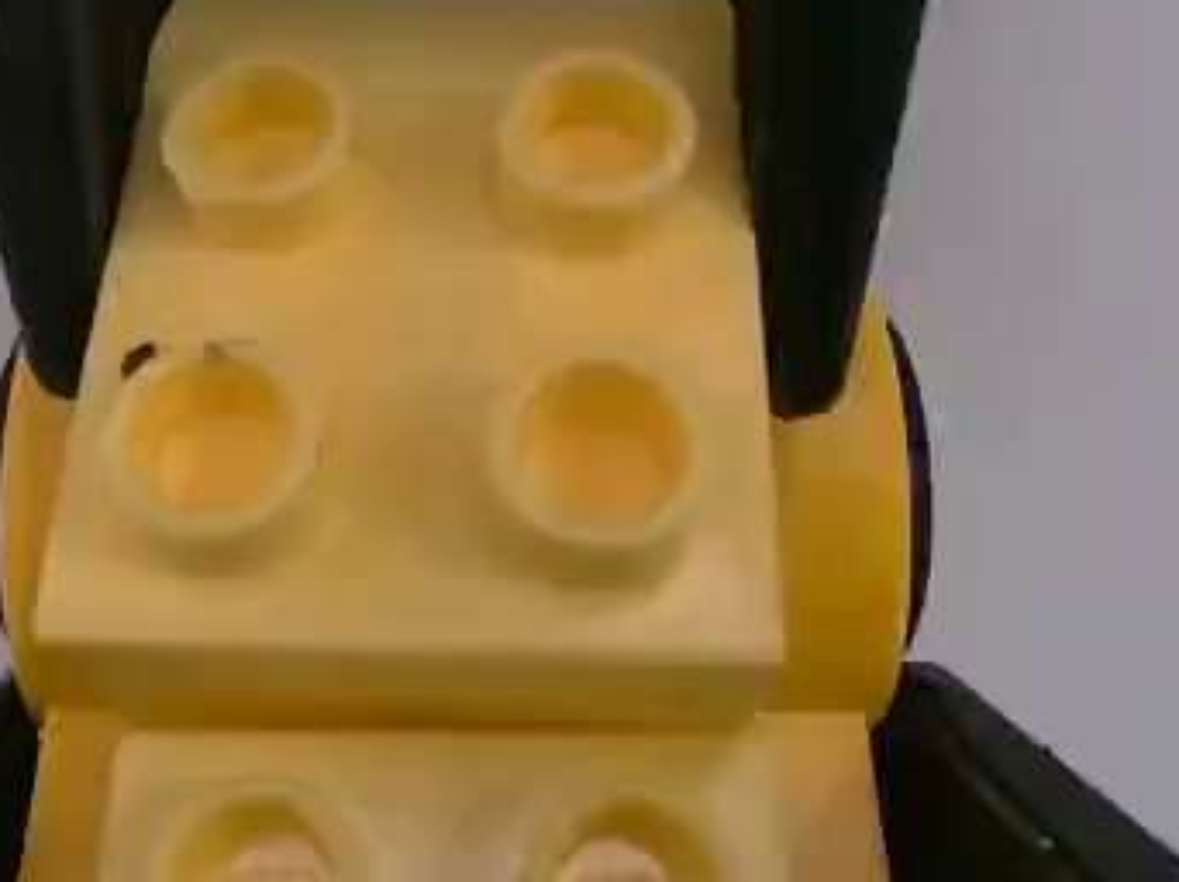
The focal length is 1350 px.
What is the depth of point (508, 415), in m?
0.060
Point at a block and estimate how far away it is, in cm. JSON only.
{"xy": [418, 456], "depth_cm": 6.1}
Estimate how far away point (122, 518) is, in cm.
6.0
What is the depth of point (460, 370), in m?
0.063
